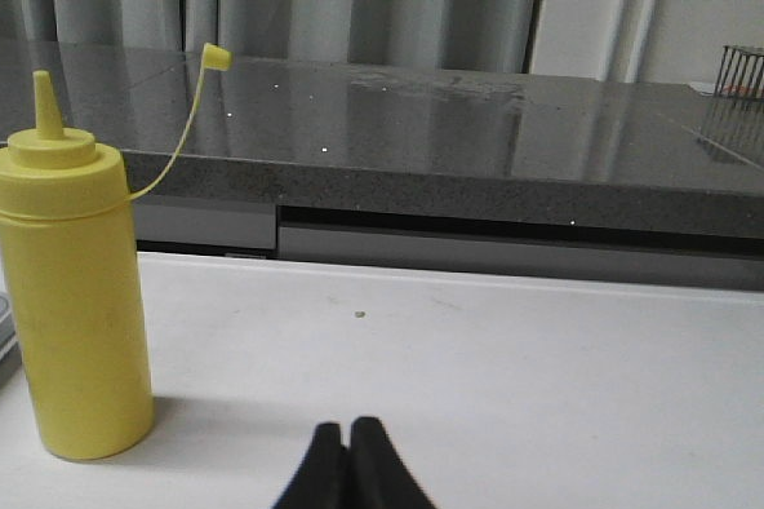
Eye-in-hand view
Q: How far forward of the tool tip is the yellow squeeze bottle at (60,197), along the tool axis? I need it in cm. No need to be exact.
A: 18 cm.
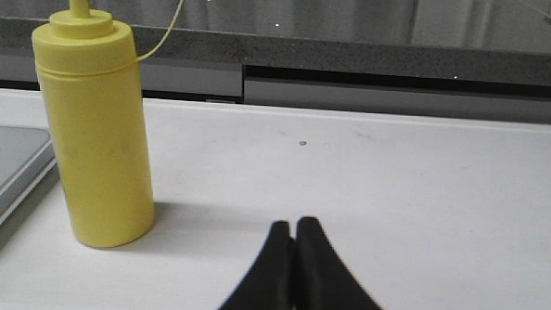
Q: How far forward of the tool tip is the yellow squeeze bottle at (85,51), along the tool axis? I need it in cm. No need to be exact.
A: 18 cm.
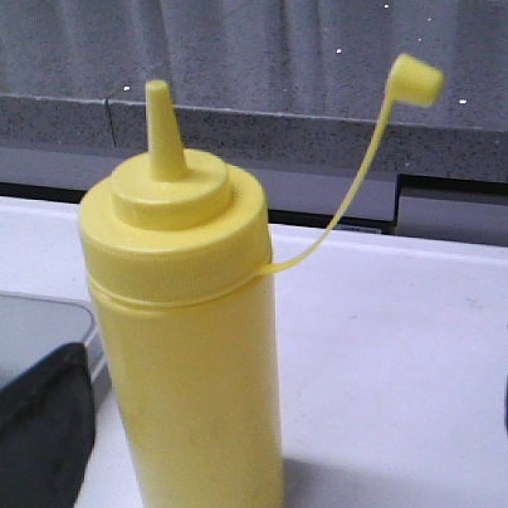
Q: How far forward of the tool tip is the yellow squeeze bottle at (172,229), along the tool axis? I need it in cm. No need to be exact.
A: 8 cm.
